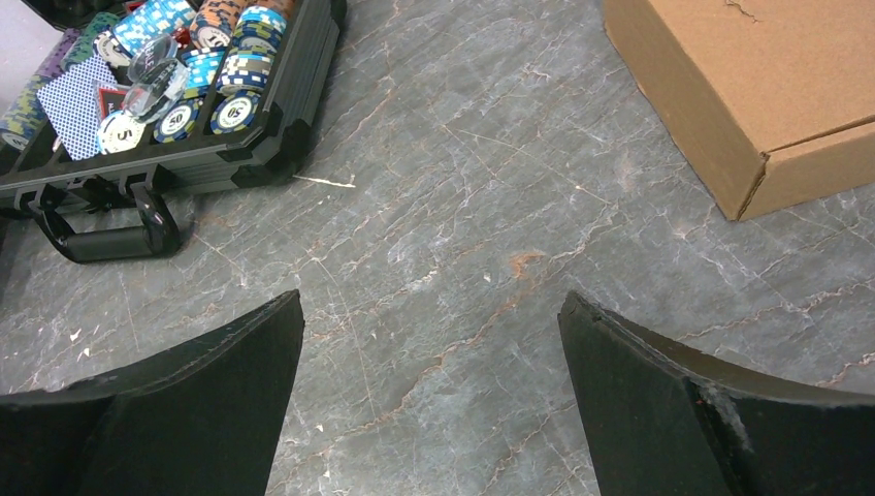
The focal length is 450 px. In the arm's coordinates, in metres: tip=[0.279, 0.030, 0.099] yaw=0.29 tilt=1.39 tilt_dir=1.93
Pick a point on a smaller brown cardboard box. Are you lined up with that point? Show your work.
Smaller brown cardboard box: at (751, 69)
Spot straight below the gripper: (494, 363)
Offset right in the image ≈ 0.133 m
Offset up in the image ≈ 0.103 m
Image right, in the arm's axes = (cos(yaw), sin(yaw)) = (cos(0.29), sin(0.29)) = (0.958, 0.286)
Image up, in the arm's axes = (-sin(yaw), cos(yaw)) = (-0.286, 0.958)
Move = offset right · image right + offset up · image up = 0.133 · (0.958, 0.286) + 0.103 · (-0.286, 0.958) = (0.098, 0.137) m
Goal = tip + move = (0.279, 0.030) + (0.098, 0.137) = (0.377, 0.167) m
Distance to move = √(0.098² + 0.137²) = 0.168 m
Lined up (within 0.02 m)? 0.168 ≥ 0.02, so no
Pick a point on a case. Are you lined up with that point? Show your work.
Case: at (53, 185)
Spot straight below the gripper: (494, 363)
Offset right in the image ≈ -0.333 m
Offset up in the image ≈ 0.153 m
Image right, in the arm's axes = (cos(yaw), sin(yaw)) = (cos(0.29), sin(0.29)) = (0.958, 0.286)
Image up, in the arm's axes = (-sin(yaw), cos(yaw)) = (-0.286, 0.958)
Move = offset right · image right + offset up · image up = -0.333 · (0.958, 0.286) + 0.153 · (-0.286, 0.958) = (-0.363, 0.051) m
Goal = tip + move = (0.279, 0.030) + (-0.363, 0.051) = (-0.084, 0.081) m
Distance to move = √((-0.363)² + 0.051²) = 0.367 m
Lined up (within 0.02 m)? 0.367 ≥ 0.02, so no
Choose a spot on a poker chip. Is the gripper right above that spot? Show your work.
Poker chip: at (232, 118)
Spot straight below the gripper: (494, 363)
Offset right in the image ≈ -0.162 m
Offset up in the image ≈ 0.169 m
Image right, in the arm's axes = (cos(yaw), sin(yaw)) = (cos(0.29), sin(0.29)) = (0.958, 0.286)
Image up, in the arm's axes = (-sin(yaw), cos(yaw)) = (-0.286, 0.958)
Move = offset right · image right + offset up · image up = -0.162 · (0.958, 0.286) + 0.169 · (-0.286, 0.958) = (-0.204, 0.116) m
Goal = tip + move = (0.279, 0.030) + (-0.204, 0.116) = (0.075, 0.146) m
Distance to move = √((-0.204)² + 0.116²) = 0.235 m
Lined up (within 0.02 m)? 0.235 ≥ 0.02, so no
